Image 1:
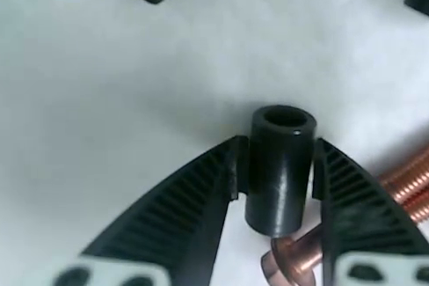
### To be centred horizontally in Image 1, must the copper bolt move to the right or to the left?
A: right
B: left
B: left

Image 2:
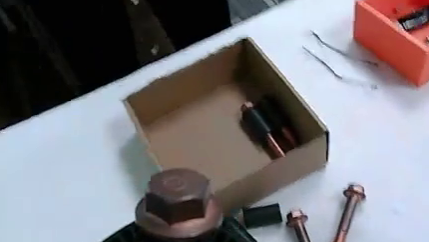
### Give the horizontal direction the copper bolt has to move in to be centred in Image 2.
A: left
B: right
A: left

